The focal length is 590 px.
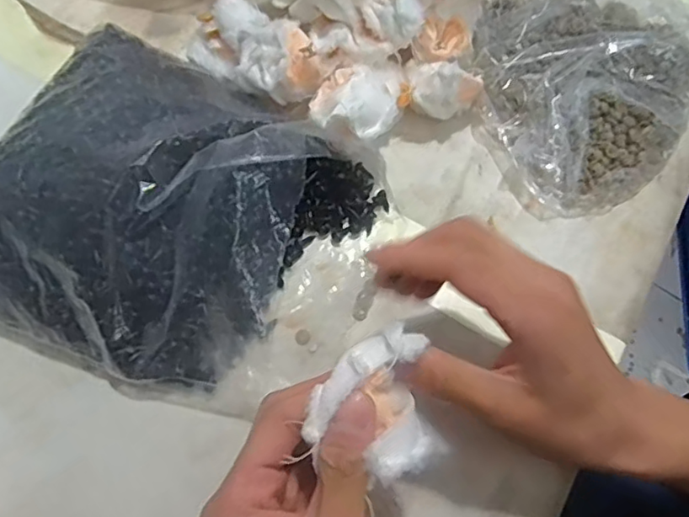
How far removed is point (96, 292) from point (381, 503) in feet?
0.631

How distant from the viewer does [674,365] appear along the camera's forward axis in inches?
40.32

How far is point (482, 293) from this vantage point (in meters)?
0.251

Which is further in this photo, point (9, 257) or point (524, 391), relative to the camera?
point (9, 257)

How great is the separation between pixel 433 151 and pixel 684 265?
88.1cm

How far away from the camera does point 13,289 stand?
13.72 inches

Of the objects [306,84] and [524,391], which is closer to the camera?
[524,391]

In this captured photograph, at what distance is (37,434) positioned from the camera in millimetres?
348

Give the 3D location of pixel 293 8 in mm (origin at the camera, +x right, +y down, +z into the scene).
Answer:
(-32, -169, 396)

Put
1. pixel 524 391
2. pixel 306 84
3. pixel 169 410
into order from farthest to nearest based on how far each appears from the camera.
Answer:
pixel 306 84, pixel 169 410, pixel 524 391

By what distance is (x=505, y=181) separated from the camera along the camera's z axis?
1.261ft

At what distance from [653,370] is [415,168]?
858mm

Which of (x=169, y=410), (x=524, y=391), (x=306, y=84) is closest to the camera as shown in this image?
(x=524, y=391)

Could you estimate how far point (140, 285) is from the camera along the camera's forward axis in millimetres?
341

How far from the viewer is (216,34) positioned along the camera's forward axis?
0.406m

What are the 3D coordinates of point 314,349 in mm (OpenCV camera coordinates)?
(-15, 54, 354)

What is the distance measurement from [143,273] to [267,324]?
0.075m

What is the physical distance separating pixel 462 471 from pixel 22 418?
247 mm

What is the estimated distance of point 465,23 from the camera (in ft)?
1.273

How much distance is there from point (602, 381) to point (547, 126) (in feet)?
0.628

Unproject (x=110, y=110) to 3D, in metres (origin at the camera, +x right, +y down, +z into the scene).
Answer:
(-0.134, -0.088, 0.358)

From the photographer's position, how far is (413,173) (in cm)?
39.2
